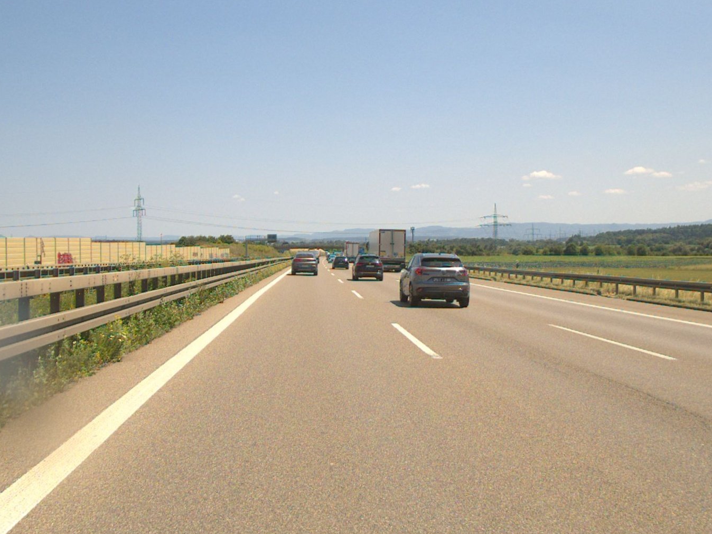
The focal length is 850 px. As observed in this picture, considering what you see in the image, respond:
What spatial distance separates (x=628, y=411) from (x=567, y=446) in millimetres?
1988

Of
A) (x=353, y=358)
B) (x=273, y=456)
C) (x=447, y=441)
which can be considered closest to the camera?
(x=273, y=456)

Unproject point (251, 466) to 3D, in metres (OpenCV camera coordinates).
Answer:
(-0.76, 1.37, 6.16)

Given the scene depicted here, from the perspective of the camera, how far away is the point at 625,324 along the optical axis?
20176 millimetres

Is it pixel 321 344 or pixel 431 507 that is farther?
pixel 321 344

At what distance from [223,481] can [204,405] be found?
2.84 m

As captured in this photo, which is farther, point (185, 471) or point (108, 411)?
point (108, 411)

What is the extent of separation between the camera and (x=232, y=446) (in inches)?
269

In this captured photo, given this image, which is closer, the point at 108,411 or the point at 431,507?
the point at 431,507

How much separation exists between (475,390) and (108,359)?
5.17 m

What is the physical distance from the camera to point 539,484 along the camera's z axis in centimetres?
581

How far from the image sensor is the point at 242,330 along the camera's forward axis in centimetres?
1682

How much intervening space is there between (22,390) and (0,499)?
3469 millimetres

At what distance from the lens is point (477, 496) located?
5512mm

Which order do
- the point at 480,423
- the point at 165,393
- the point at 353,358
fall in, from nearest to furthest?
the point at 480,423, the point at 165,393, the point at 353,358

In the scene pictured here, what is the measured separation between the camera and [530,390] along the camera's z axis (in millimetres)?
9880

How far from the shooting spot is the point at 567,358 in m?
13.1

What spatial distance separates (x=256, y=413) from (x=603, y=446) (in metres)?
3.20

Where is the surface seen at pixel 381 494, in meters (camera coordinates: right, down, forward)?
(0.16, 1.42, 5.61)

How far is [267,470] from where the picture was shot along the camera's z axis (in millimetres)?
6129

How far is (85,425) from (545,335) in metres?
11.3

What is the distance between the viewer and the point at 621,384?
34.1 feet

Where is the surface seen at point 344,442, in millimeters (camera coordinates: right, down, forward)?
(-94, 1373, 7013)
